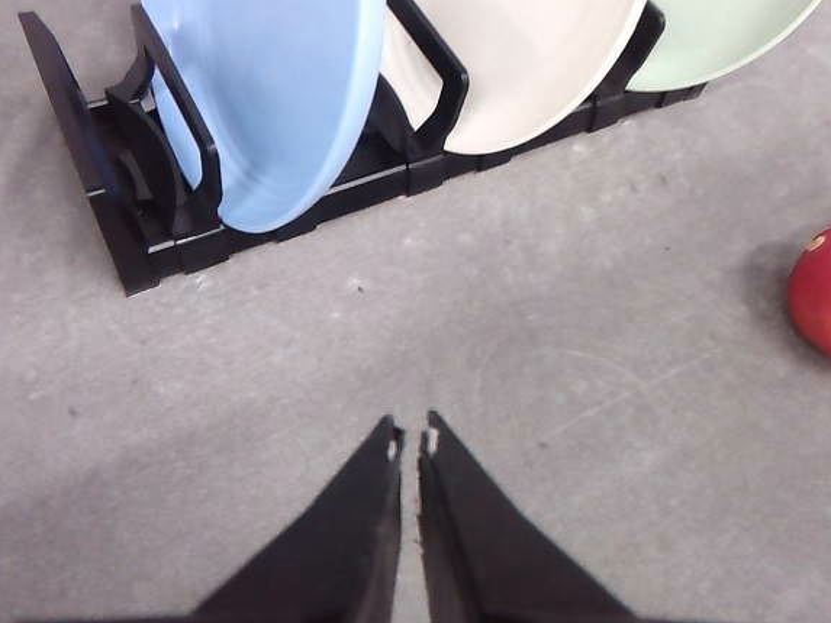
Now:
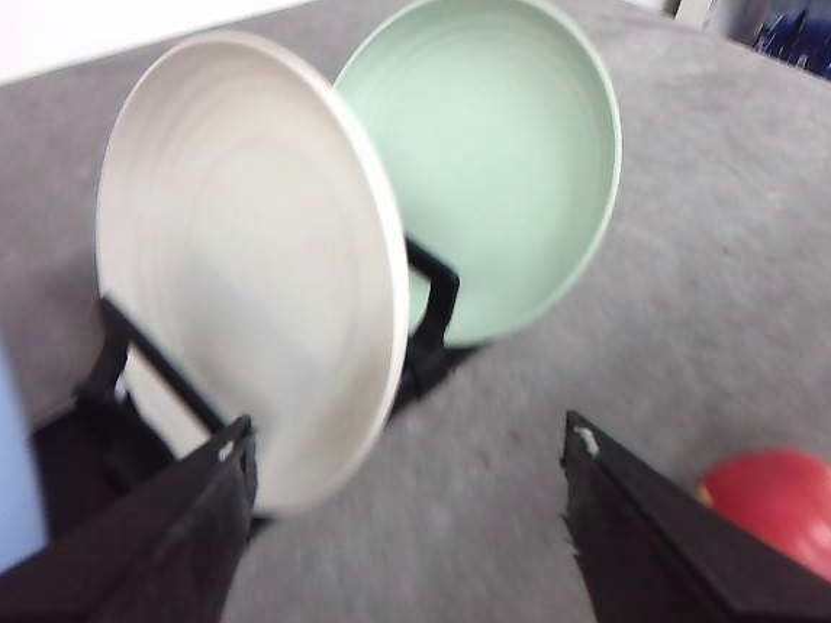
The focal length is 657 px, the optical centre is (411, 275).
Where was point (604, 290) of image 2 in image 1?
[776, 95]
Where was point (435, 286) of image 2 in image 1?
[641, 26]
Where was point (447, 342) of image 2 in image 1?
[630, 85]
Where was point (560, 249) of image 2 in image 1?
[766, 19]
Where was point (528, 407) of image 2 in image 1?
[680, 163]
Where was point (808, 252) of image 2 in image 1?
out of view
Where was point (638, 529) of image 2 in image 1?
on the gripper
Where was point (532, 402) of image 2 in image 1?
[685, 160]
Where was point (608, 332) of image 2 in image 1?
[769, 128]
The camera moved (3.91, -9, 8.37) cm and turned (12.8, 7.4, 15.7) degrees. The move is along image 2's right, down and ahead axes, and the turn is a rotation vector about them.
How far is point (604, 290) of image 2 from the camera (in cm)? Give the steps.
Same point in image 1: (776, 95)
Lens distortion: small
Without the rotation = (776, 95) rotated by (-12.8, -7.4, -15.7) degrees = (623, 179)
Shift in y = 179 − 290 = -111 px
Pixels from centre = 179 − 275 = -96 px
Depth = (focal length × move down − pixels from centre × move ahead) / shift = (657 × (-9) − (-96) × 8.37) / (-111) = (-5913 − (-803.52)) / (-111) = -5109.48 / (-111) = 46.0 cm
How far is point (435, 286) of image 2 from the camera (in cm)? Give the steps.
Same point in image 1: (641, 26)
Lens distortion: small
Without the rotation = (641, 26) rotated by (-12.8, -7.4, -15.7) degrees = (490, 150)
Shift in y = 150 − 286 = -136 px
Pixels from centre = 150 − 275 = -125 px
Depth = (focal length × move down − pixels from centre × move ahead) / shift = (657 × (-9) − (-125) × 8.37) / (-136) = (-5913 − (-1046.25)) / (-136) = -4866.75 / (-136) = 35.8 cm
